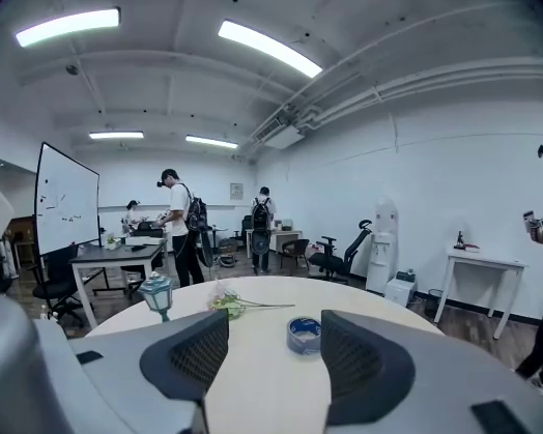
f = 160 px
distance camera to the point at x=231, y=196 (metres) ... 5.18
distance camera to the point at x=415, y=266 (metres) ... 1.67
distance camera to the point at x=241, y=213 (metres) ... 5.34
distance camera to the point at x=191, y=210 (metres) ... 1.71
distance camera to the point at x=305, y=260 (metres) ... 3.21
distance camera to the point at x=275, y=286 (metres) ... 0.66
